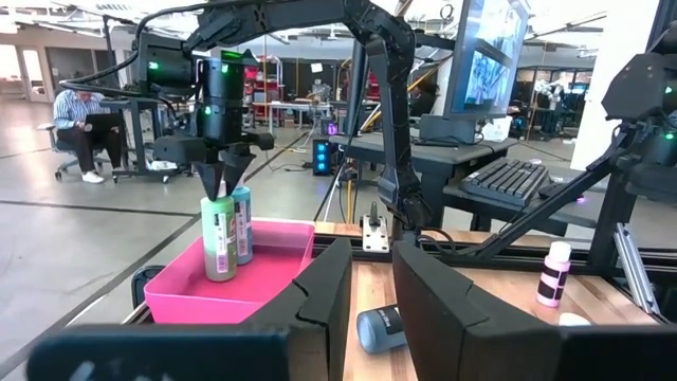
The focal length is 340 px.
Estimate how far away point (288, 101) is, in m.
5.223
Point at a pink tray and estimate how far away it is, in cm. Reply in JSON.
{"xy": [188, 300], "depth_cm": 40.8}
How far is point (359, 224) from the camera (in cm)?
80.1
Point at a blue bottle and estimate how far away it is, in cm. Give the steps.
Location: (240, 195)
Edges: (240, 185), (244, 263)
Size in the image = √((244 − 240)² + (263 − 185)²) = 78 px
True size ≈ 14.0 cm
Depth = focal length × true size / size in the image = 340 × 14.0 / 78 = 61.0 cm
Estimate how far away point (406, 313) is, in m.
0.090
